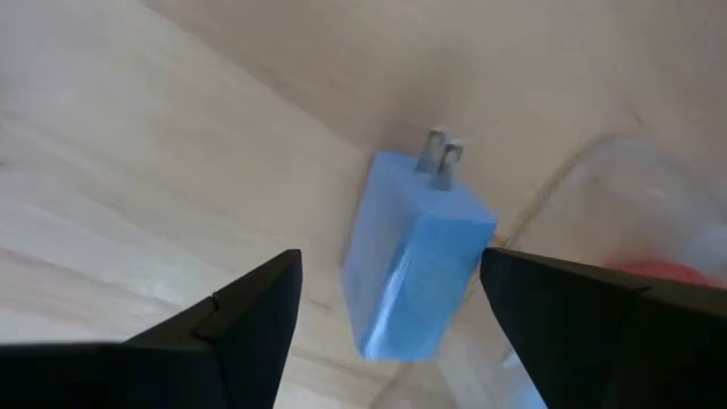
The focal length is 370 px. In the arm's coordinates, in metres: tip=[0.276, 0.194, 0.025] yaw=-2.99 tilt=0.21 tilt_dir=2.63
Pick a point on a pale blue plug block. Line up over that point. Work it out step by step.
Pale blue plug block: at (415, 267)
Going straight down, the gripper lands at: (398, 266)
Gap right in the picture ≈ 0.003 m
Gap up in the picture ≈ 0.005 m
Picture right, in the arm's axes = (cos(yaw), sin(yaw)) = (cos(-2.99), sin(-2.99)) = (-0.989, -0.151)
Picture up, in the arm's axes = (-sin(yaw), cos(yaw)) = (0.151, -0.989)
Move = gap right × picture right + gap up × picture up = 0.003 × (-0.989, -0.151) + 0.005 × (0.151, -0.989) = (-0.002, -0.005) m
Goal = tip + move = (0.276, 0.194) + (-0.002, -0.005) = (0.274, 0.189) m
Distance to move = √((-0.002)² + (-0.005)²) = 0.005 m
Lined up already (within 0.02 m)? 0.005 < 0.02, so yes
